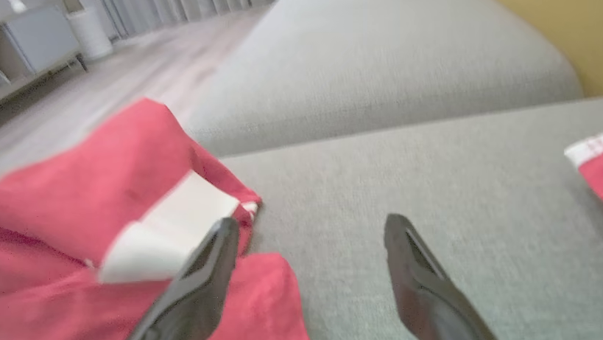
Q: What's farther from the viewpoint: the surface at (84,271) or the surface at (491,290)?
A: The surface at (491,290)
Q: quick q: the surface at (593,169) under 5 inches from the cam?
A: No
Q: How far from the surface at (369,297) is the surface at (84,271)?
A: About 4.8 inches
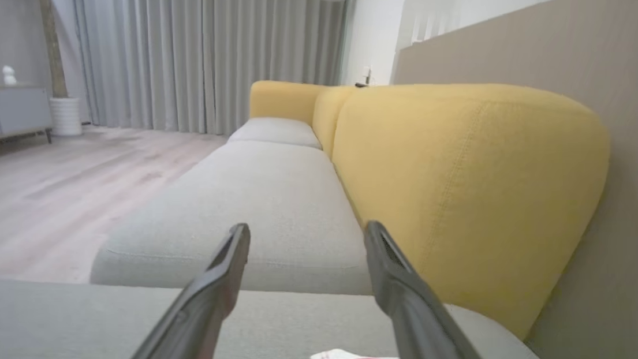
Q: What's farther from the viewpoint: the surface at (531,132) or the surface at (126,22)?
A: The surface at (126,22)
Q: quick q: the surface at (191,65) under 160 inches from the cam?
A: Yes
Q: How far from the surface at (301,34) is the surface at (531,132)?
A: About 126.7 inches
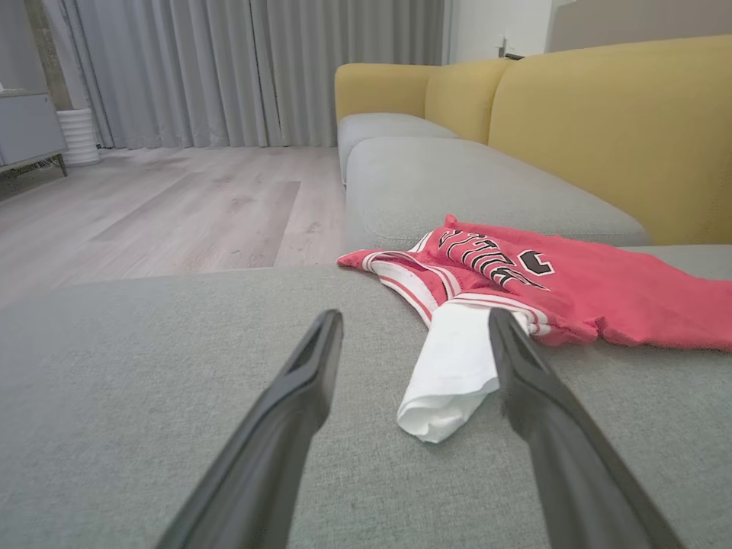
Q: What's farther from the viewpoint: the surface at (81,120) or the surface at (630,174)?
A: The surface at (81,120)
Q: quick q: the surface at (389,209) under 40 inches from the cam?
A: Yes
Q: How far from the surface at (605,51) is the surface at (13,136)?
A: About 105.0 inches
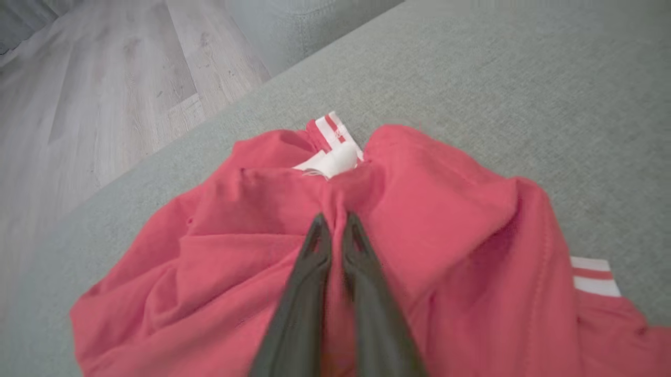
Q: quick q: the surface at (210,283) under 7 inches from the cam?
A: Yes
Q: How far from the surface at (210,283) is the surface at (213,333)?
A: About 0.7 inches
